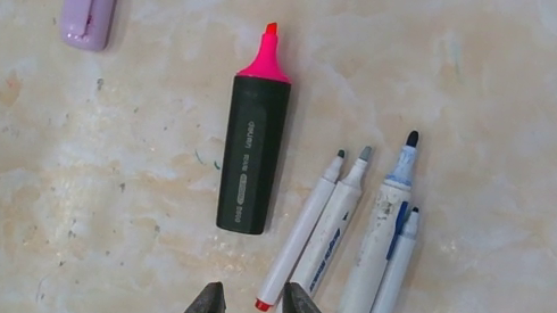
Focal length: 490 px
Input: Distance of the white-barrelled pen seen at (322, 191) from the gripper fingertips?
Output: approximately 0.097 meters
Input: gripper pushed 0.09 meters where it points... still short of the pink pen seen at (84, 21)?
Output: yep
Input: How much left-right adjustment before the fingers are lined up with the pink pen seen at (84, 21)?
Output: left by 0.087 meters
